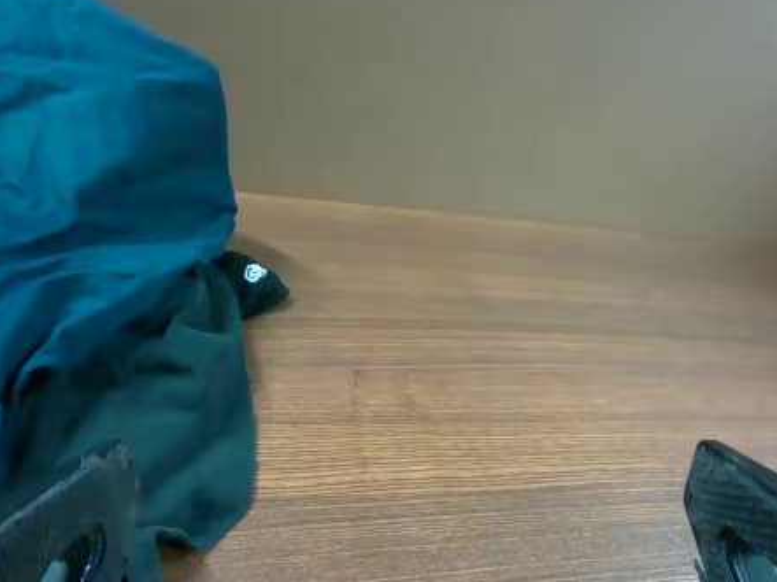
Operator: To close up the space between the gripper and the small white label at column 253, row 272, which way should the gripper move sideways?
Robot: left
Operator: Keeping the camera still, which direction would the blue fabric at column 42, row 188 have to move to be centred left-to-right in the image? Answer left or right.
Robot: right
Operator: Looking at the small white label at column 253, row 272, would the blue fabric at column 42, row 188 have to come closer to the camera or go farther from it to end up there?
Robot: farther
